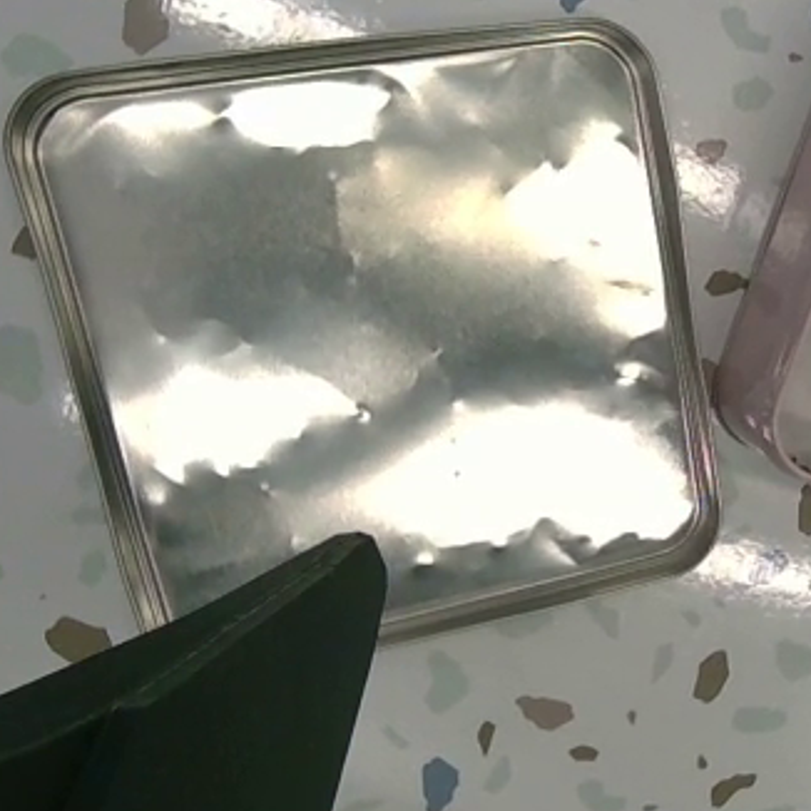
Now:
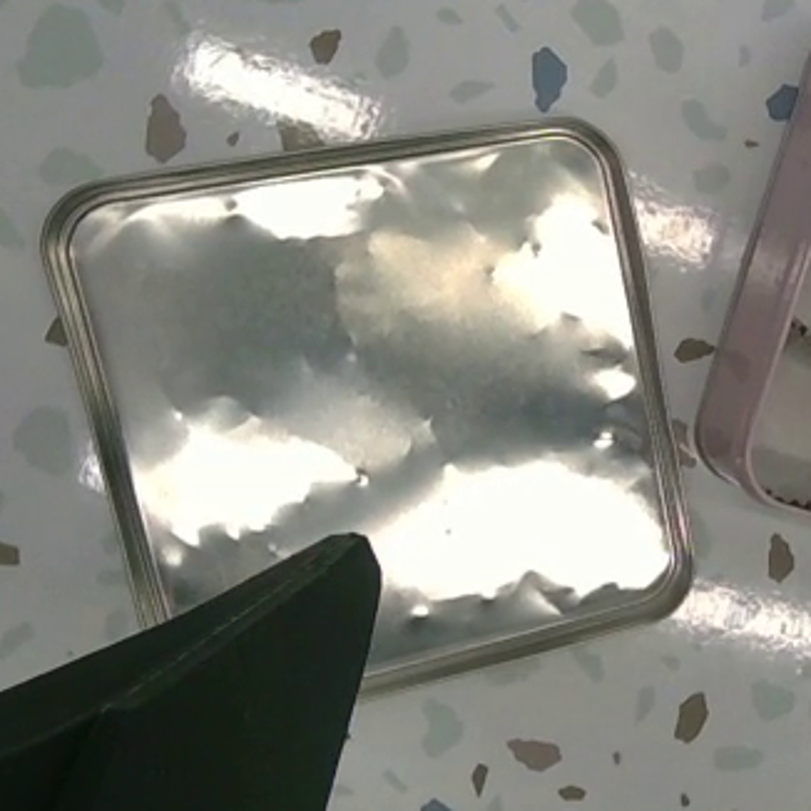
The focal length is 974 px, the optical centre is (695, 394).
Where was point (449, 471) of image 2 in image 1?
[457, 408]
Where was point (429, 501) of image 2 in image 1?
[435, 439]
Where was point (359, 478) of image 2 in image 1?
[360, 414]
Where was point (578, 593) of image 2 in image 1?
[594, 543]
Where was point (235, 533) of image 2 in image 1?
[224, 470]
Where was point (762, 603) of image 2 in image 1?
[790, 557]
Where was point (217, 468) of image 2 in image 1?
[205, 400]
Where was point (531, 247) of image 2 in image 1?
[552, 163]
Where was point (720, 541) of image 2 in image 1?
[746, 491]
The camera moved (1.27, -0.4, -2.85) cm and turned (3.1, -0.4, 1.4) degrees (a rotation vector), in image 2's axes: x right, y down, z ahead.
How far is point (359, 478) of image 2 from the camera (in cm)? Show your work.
Match in image 1: (360, 414)
Lens distortion: small
Corrected for the turn = (360, 414) rotated by (-3.1, 0.4, -1.4) degrees = (368, 475)
Parallax in x = 368 - 359 = 9 px, too small to triangulate
Depth ≈ 33.5 cm
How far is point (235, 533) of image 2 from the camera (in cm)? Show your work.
Match in image 1: (224, 470)
Lens distortion: small
Corrected for the turn = (224, 470) rotated by (-3.1, 0.4, -1.4) degrees = (232, 534)
Parallax in x = 232 - 235 = -3 px, too small to triangulate
Depth ≈ 32.5 cm
